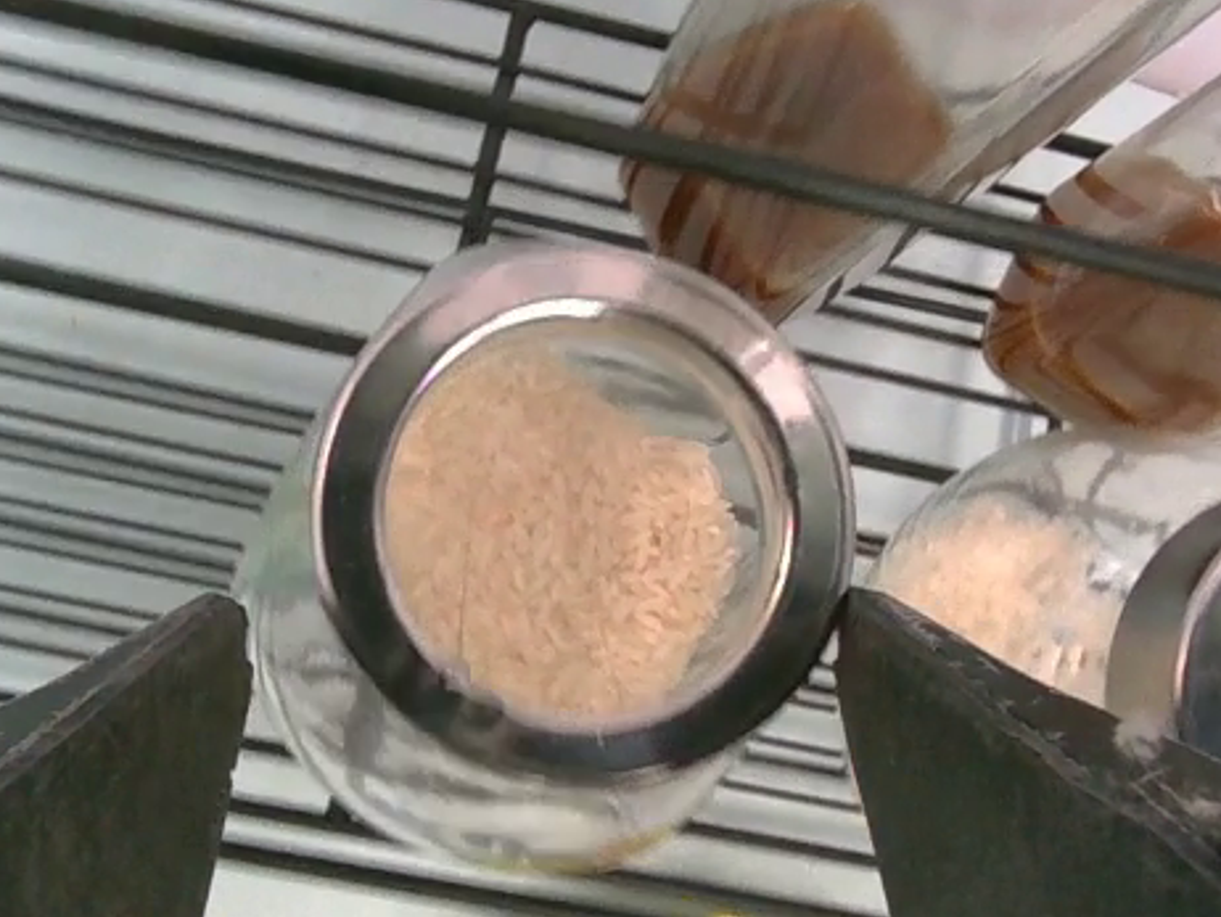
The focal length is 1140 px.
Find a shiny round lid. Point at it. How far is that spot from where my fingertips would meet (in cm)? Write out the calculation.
Where the fingertips would meet: pixel (539, 614), depth ≈ 14.9 cm
Shiny round lid: pixel (606, 307), depth ≈ 14.5 cm
Forward = object depth - fingertip depth = 14.5 - 14.9 = -0.4 cm
Right of the fingertips ≈ 0.9 cm
Down from the fingertips ≈ -3.9 cm
Straight-line distance = √(forward² + right² + down²) = √((-0.4)² + 0.9² + (-3.9)²) = 4.0 cm
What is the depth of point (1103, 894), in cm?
7.9
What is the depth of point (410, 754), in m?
0.14
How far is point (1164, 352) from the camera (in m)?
0.23
